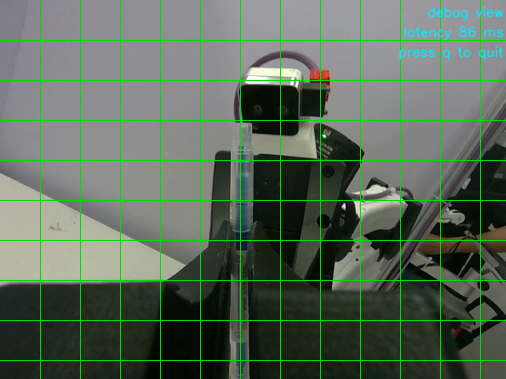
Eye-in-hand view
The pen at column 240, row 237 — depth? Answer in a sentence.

The camera depth at the pen at column 240, row 237 is 130 mm.

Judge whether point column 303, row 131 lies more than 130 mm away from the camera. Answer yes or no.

yes

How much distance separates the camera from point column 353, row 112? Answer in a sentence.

From the viewpoint of this photo, point column 353, row 112 is 686 mm away.

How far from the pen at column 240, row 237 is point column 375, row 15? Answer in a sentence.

The pen at column 240, row 237 lies at a distance from point column 375, row 15 of about 687 mm.

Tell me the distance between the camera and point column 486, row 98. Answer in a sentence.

Relative to the camera, point column 486, row 98 sits at a depth of 654 mm.

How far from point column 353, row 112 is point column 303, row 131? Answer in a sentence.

The vector from point column 303, row 131 to point column 353, row 112 has a length of 515 mm.

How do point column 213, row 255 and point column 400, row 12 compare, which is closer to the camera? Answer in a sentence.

Looking at point column 213, row 255 and point column 400, row 12, the camera sits closer to point column 213, row 255.

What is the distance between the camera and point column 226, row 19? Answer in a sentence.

The z-distance from the camera to point column 226, row 19 is 668 mm.

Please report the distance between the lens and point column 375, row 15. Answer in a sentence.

Along the camera's viewing axis, point column 375, row 15 is 637 mm out.

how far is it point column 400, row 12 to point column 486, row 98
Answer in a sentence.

The distance of point column 400, row 12 from point column 486, row 98 is about 260 mm.

